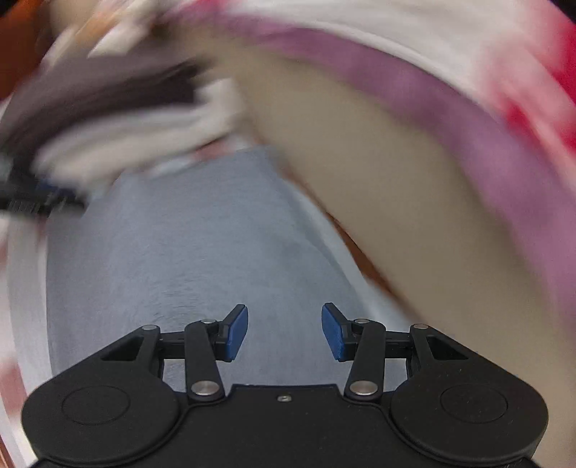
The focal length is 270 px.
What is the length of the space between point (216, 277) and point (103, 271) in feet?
0.467

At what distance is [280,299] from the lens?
0.272 metres

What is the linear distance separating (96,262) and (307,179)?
0.287 metres

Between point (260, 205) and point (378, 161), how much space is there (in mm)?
164

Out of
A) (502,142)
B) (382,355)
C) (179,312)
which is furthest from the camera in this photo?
(179,312)

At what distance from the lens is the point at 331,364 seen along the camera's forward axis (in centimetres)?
24.2

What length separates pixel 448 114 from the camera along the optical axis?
144 millimetres

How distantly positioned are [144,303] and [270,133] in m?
0.276

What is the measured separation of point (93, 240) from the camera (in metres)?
0.275

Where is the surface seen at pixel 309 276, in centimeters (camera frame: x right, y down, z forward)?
(2.1, 3.0, 29.0)

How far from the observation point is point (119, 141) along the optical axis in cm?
26.8

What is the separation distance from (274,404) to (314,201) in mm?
301

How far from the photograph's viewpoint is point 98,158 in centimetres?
26.2

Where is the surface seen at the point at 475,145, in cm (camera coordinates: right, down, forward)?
(12.2, -6.8, 13.5)

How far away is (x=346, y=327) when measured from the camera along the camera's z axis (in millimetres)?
97

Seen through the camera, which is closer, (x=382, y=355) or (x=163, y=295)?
(x=382, y=355)

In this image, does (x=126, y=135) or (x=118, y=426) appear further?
(x=126, y=135)

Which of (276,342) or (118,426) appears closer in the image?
(118,426)

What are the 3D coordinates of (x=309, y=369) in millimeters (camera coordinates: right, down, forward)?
(19, 116, 238)

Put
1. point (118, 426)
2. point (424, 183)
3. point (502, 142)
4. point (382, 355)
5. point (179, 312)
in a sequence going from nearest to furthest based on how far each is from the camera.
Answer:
1. point (118, 426)
2. point (382, 355)
3. point (502, 142)
4. point (424, 183)
5. point (179, 312)

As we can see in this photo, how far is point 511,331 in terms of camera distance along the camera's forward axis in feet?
0.515

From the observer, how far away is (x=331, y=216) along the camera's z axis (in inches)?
12.66

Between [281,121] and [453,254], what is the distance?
262 millimetres
